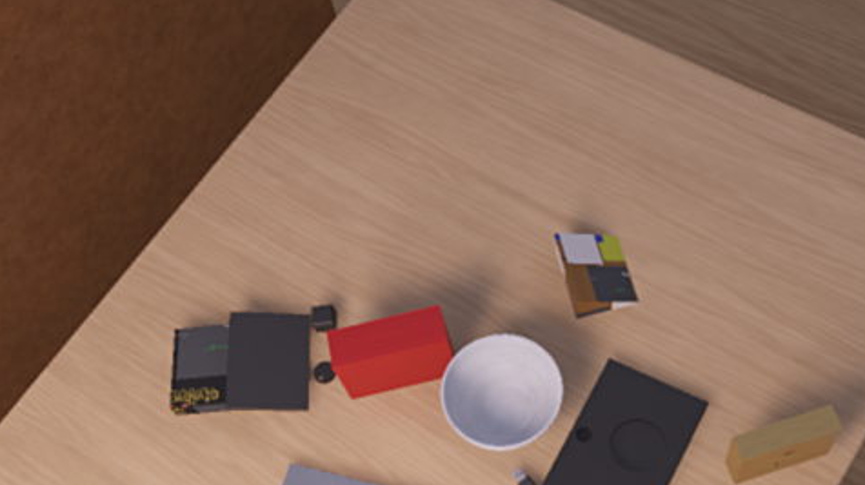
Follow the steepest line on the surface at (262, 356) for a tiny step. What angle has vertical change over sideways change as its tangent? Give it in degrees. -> 19
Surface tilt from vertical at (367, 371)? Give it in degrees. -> 0
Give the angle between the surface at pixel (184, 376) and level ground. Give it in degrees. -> 0
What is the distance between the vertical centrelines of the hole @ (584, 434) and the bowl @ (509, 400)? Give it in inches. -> 3.1
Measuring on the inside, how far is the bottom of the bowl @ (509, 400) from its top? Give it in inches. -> 2.2
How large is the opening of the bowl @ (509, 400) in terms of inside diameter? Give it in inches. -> 4.2
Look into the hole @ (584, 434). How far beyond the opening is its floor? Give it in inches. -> 0.3
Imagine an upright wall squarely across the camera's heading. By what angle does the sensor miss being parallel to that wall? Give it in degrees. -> 60
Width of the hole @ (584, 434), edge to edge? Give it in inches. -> 0.6
